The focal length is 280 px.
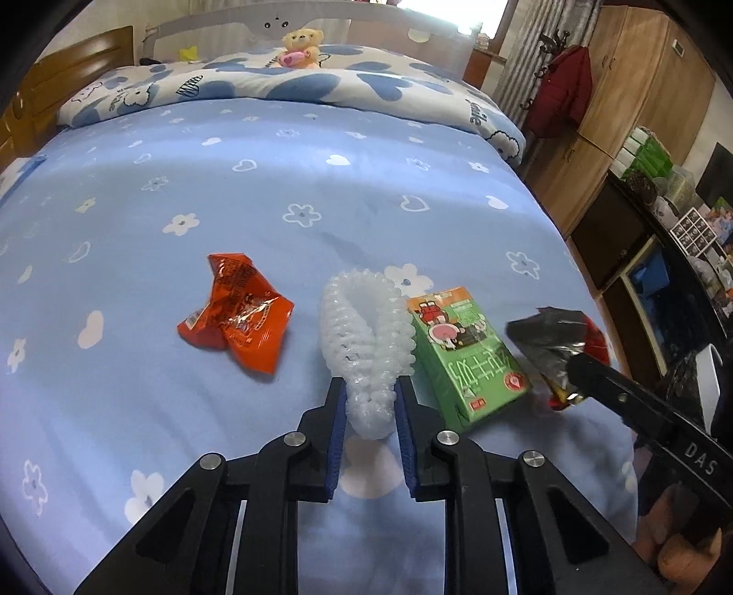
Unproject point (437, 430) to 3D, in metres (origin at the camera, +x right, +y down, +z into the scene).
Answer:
(0.020, 0.036, 0.081)

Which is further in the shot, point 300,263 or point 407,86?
point 407,86

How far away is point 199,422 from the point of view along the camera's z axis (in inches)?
5.25

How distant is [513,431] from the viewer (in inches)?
5.96

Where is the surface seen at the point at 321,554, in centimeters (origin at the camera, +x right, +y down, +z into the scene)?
(-2.4, 11.7, 9.9)

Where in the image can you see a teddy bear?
(300, 48)

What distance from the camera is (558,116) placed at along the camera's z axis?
109.3cm

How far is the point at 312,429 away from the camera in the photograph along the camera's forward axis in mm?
82

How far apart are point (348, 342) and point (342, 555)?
4.24 inches

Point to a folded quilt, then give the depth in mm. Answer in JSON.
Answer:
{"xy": [298, 87], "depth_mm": 568}

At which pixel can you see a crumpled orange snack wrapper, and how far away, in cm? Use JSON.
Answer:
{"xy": [236, 316], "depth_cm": 16.2}

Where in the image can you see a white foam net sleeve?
(364, 330)

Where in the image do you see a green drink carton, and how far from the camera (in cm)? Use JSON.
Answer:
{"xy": [467, 350], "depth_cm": 15.0}

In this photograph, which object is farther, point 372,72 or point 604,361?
point 372,72

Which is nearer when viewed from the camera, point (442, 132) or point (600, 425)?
point (600, 425)

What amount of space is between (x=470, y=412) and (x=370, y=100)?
2.475ft

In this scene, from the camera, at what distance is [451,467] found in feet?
0.216

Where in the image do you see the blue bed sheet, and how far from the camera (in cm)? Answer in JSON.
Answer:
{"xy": [275, 206], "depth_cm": 27.6}

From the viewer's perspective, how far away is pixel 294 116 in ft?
1.611

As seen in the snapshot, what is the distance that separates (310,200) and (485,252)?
196mm

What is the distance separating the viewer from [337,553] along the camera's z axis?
10.1 cm

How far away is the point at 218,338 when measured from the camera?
0.159 m
